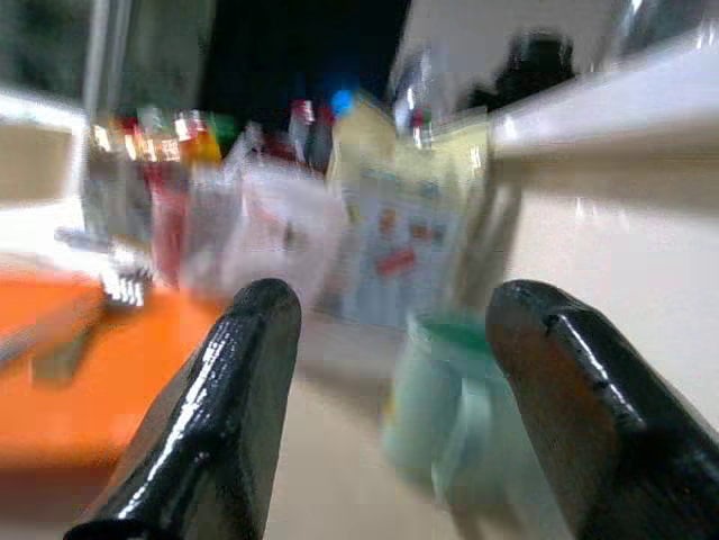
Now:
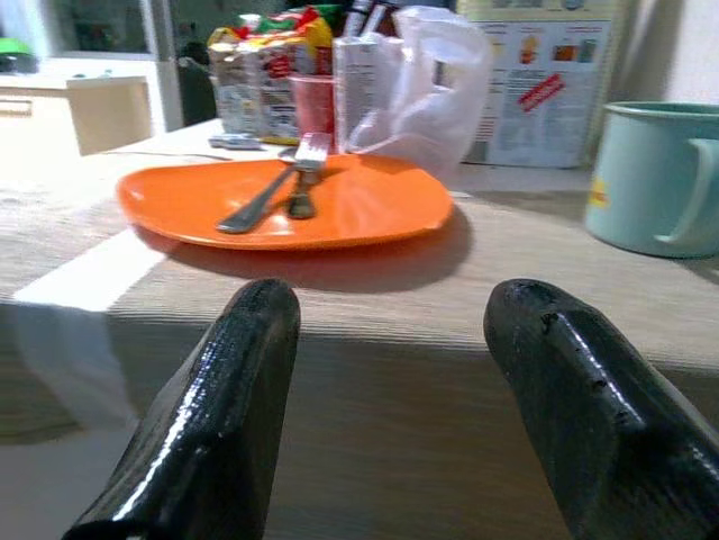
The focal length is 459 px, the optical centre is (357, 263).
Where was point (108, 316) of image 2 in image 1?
out of view
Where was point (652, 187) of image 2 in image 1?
[424, 420]
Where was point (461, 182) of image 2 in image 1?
hidden
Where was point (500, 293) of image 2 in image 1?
on the gripper
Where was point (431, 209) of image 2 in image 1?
hidden
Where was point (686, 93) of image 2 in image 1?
hidden
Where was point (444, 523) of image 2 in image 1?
out of view
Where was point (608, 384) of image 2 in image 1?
on the gripper
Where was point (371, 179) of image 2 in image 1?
[185, 325]
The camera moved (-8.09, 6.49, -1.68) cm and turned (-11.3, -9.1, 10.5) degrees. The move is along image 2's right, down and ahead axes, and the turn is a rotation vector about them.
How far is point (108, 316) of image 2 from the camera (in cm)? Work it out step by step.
Same point in image 1: out of view, so can't triangulate
Depth ≈ 19.6 cm
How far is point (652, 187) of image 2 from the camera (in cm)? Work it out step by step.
Same point in image 1: (424, 420)
Lens distortion: small
Corrected for the turn = (424, 420) rotated by (11.3, 9.1, -10.5) degrees = (516, 307)
Disparity in x = 516 − 652 = -136 px
Pixels from centre = 516 − 357 = 159 px
Depth = (focal length × move right − pixels from centre × move ahead) / disparity = (459 × (-8.09) − 159 × (-1.68)) / (-136) = (-3713.31 − (-267.12)) / (-136) = -3446.19 / (-136) = 25.3 cm
